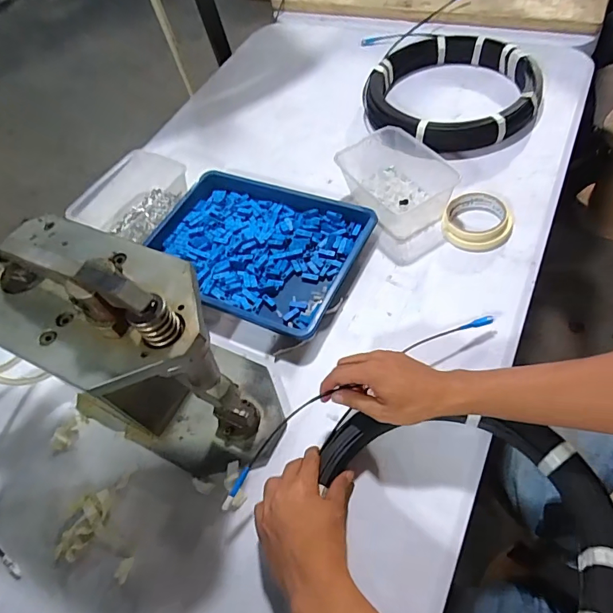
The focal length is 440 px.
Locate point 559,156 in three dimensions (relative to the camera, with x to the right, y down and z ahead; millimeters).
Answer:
(409, -239, 699)

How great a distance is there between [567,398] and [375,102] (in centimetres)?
60.6

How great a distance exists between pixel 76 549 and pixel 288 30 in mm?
1092

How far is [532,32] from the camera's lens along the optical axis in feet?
2.93

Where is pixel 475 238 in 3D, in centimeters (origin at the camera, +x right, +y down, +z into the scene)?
(24.0, -9.5, 61.4)

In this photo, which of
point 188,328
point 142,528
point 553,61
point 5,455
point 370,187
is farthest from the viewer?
point 553,61

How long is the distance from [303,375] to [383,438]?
130 mm

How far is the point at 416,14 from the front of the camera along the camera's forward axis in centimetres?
100.9

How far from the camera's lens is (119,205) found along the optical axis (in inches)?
31.13

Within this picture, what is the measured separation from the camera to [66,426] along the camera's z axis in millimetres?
572

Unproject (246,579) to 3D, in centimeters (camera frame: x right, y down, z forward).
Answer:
(-6.1, 28.2, 43.9)

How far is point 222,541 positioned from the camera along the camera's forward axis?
1.519ft

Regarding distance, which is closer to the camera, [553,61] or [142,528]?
[142,528]

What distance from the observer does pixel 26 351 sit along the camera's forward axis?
37.1cm

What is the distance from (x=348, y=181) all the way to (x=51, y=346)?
0.50 meters

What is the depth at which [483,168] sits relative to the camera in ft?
2.34

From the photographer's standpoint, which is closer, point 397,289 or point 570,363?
point 570,363

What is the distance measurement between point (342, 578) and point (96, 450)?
1.179ft

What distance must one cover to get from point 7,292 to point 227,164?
510mm

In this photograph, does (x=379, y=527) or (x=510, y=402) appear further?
(x=379, y=527)

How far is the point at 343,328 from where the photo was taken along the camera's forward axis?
0.59 metres

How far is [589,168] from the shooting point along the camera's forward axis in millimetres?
1405

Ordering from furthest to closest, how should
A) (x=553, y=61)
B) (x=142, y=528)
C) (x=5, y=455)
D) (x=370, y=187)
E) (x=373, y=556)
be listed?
(x=553, y=61) > (x=370, y=187) > (x=5, y=455) > (x=142, y=528) > (x=373, y=556)
